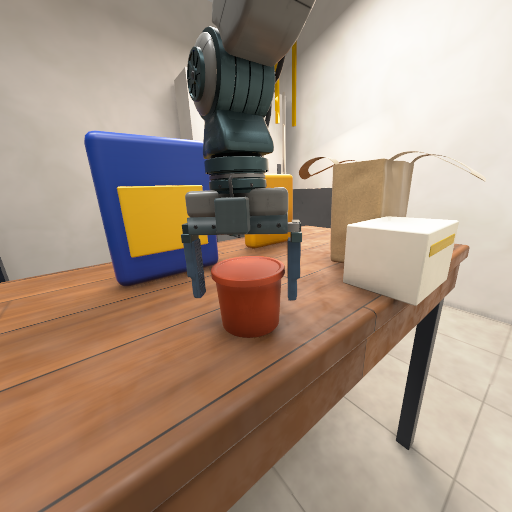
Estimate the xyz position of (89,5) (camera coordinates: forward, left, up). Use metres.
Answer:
(1.661, 1.234, 1.856)

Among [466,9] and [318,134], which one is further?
[318,134]

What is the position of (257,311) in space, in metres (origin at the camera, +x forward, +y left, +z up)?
(0.263, -0.002, -0.065)

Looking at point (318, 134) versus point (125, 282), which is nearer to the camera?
point (125, 282)

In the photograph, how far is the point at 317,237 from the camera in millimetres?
816

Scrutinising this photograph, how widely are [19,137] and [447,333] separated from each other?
3.223 meters

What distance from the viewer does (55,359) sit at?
0.253 m

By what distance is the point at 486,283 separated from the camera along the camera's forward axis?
1594 mm

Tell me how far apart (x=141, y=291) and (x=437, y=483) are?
1112 mm

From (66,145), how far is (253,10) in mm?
2266

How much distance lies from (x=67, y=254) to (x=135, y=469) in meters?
2.285

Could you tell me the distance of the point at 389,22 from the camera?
1.731m

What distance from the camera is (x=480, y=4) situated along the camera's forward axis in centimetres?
136.4

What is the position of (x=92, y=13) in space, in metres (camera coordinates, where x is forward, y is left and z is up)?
(1.679, 1.224, 1.816)

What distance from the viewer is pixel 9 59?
1.488m

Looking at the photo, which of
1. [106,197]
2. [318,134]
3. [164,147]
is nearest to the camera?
[106,197]

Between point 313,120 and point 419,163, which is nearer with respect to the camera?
point 419,163

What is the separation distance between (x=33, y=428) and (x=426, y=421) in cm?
129.1

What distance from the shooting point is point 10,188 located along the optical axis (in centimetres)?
160.5

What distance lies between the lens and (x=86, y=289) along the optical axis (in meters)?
0.443

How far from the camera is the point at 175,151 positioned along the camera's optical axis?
0.436m

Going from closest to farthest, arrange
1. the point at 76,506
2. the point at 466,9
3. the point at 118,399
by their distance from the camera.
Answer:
1. the point at 76,506
2. the point at 118,399
3. the point at 466,9

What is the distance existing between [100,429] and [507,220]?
2200 millimetres
